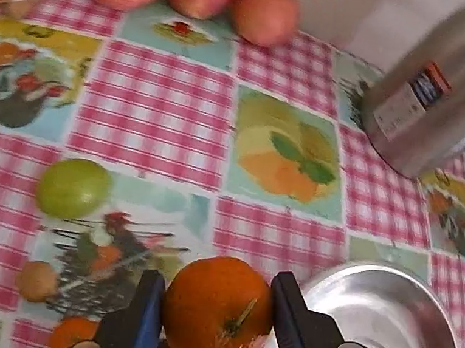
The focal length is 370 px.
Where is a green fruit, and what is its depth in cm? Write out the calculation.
Pixel: (73, 186)
Opposite edges: (74, 158), (74, 218)
Apparent size = 218 − 158 = 60 px
True size ≈ 3.9 cm
Distance from the camera = focal length × true size / apparent size = 370 × 3.9 / 60 = 24.1 cm
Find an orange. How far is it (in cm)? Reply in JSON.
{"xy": [218, 313], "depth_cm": 10.7}
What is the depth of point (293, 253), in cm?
29.7
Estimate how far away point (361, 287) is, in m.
0.289
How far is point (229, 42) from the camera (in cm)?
38.0
